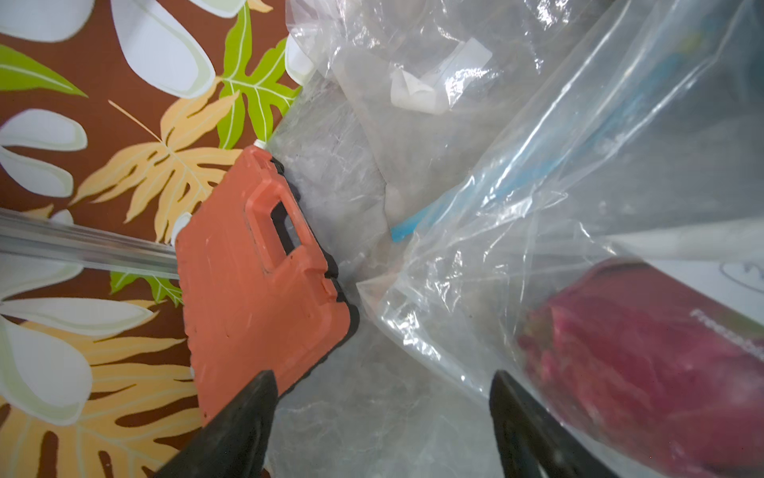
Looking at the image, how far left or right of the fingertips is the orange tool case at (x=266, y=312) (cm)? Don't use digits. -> Eleven centimetres left
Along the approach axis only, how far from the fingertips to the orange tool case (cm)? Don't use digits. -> Fourteen centimetres
